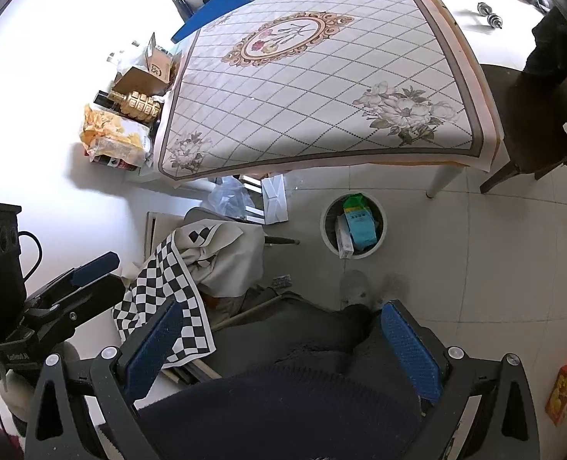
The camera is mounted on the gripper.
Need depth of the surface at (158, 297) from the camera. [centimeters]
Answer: 74.3
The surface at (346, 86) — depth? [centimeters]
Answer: 40.8
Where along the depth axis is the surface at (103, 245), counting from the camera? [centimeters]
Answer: 74.1
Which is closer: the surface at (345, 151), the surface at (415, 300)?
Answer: surface at (345, 151)
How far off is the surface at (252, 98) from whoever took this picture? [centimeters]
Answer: 51.2
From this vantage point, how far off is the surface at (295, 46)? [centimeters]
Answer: 47.3
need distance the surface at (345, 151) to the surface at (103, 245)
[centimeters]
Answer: 90.7
